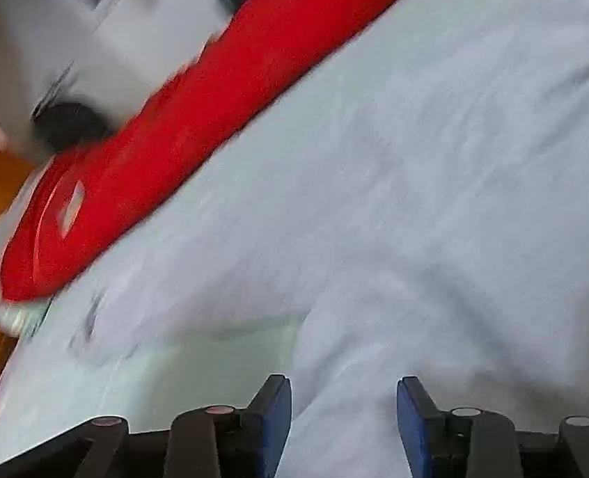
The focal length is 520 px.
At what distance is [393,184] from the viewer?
13.52 inches

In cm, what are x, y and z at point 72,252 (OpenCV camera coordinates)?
(-48.4, 2.4, 105.9)

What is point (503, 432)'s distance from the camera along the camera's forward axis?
0.085 meters

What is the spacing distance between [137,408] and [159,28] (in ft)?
8.433

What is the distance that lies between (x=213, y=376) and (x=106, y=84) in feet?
8.233

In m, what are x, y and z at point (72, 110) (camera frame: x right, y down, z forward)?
(-0.959, -0.556, 2.043)

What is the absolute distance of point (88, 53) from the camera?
8.260 feet

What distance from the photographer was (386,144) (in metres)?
0.387

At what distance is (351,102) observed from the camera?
516mm

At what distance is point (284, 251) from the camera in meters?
0.417

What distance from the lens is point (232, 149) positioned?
75.7 cm

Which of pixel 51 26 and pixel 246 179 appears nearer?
pixel 246 179

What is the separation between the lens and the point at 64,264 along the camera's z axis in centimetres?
108.9

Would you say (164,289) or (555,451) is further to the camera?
(164,289)

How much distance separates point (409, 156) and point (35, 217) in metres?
1.210

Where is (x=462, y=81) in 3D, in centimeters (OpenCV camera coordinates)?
(12.2, -11.9, 35.9)

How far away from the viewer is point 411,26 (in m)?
0.560

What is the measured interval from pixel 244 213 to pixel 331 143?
4.93 inches

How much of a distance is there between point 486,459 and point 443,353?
152mm

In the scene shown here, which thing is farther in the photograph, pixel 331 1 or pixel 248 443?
pixel 331 1

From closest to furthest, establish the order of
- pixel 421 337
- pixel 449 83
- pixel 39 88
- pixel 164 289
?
pixel 421 337 < pixel 449 83 < pixel 164 289 < pixel 39 88

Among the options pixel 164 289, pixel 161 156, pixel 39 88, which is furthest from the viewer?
pixel 39 88

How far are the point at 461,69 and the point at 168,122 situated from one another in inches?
22.99
